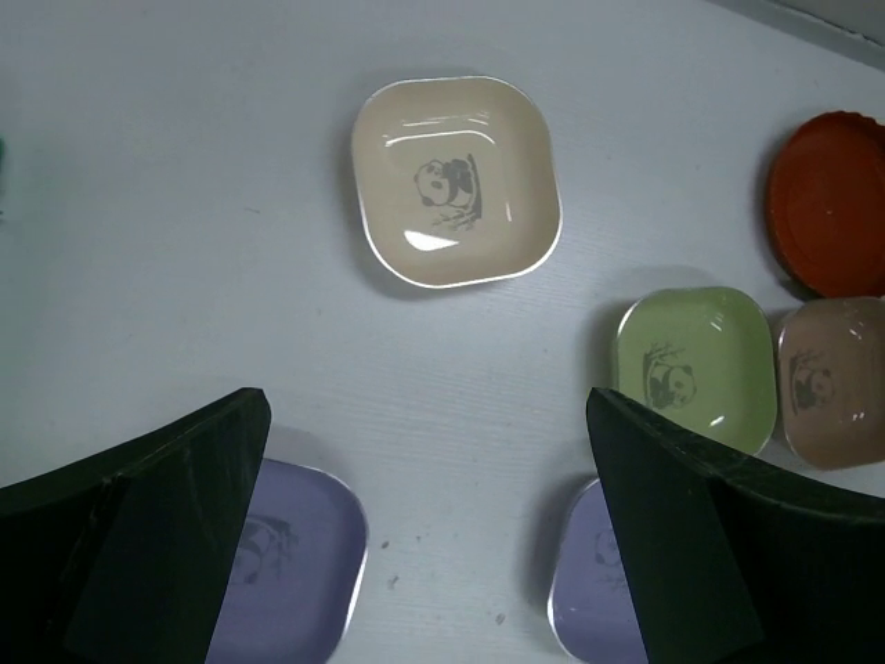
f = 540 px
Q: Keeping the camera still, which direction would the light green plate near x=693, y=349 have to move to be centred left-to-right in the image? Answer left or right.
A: left
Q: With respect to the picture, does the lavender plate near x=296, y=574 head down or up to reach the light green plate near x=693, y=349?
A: up
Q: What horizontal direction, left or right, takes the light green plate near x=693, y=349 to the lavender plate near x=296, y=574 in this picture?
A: left
